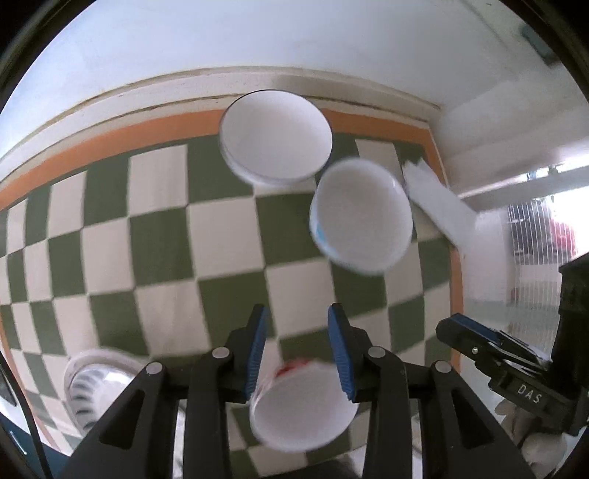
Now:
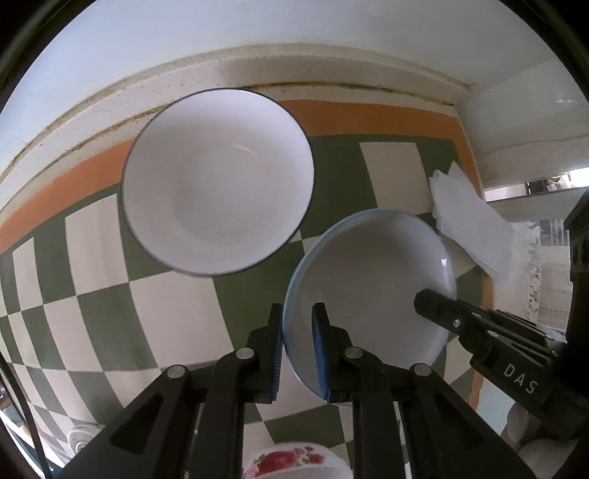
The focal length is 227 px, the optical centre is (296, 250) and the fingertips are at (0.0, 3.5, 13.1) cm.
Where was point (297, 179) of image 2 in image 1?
[320, 147]
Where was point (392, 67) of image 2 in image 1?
[381, 92]
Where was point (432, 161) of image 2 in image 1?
[405, 156]
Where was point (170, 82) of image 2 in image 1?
[238, 79]
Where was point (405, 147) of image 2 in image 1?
[386, 145]
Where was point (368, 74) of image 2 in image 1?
[364, 95]
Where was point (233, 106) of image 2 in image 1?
[288, 102]
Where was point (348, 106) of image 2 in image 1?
[348, 115]
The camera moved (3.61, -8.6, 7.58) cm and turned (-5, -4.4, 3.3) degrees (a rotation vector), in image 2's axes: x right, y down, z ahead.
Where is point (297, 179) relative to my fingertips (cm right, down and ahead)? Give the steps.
In image 1: (320, 147)
Lens distortion: too large to triangulate
Depth: about 12.6 cm
Right of the camera: about 0.0 cm
Down from the camera: about -4.1 cm
Offset = (right, down, depth) - fingertips = (0.0, -4.1, 12.6) - (0.0, 3.5, 13.1) = (0.0, -7.6, -0.5) cm
Between the fingers? no
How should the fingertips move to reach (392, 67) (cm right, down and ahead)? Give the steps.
In image 1: (381, 92)
Lens distortion: too large to triangulate
Depth: about 16.4 cm
Right of the camera: about 10.2 cm
Down from the camera: about -19.2 cm
Offset = (right, down, depth) - fingertips = (10.2, -19.2, 16.4) - (0.0, 3.5, 13.1) = (10.2, -22.7, 3.3) cm
Between the fingers? no
